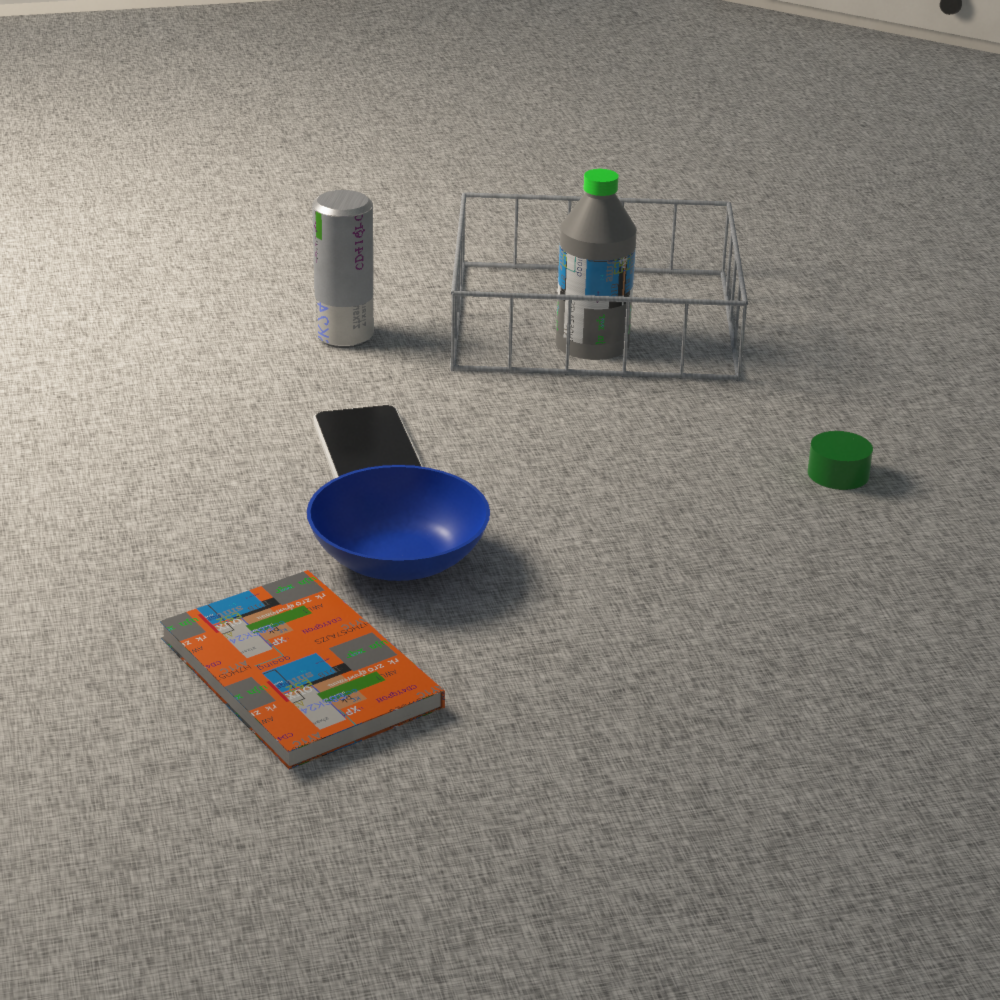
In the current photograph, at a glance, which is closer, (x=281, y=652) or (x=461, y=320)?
(x=281, y=652)

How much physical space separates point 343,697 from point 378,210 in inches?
33.92

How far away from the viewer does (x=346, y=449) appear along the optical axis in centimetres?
172.1

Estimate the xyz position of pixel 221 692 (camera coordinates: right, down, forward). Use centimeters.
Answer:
(-19.0, 13.1, 143.6)

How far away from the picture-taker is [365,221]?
1.84 m

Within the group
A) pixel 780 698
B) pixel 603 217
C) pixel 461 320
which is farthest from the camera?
pixel 461 320

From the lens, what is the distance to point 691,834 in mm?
1328

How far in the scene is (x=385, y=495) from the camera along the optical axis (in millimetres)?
1634

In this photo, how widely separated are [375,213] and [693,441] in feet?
1.79

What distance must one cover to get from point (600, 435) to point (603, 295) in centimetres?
15.3

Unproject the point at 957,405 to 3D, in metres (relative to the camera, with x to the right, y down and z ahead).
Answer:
(0.398, -0.082, 1.830)

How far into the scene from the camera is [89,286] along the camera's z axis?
6.534 ft

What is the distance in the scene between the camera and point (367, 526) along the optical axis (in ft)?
5.32

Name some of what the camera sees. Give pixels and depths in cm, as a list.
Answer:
- bottle [596, 270]: 184.2 cm
- bowl [398, 520]: 162.9 cm

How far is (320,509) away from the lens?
62.79 inches

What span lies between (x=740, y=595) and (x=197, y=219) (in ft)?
2.71

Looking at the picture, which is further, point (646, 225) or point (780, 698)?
point (646, 225)

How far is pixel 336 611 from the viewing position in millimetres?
1506
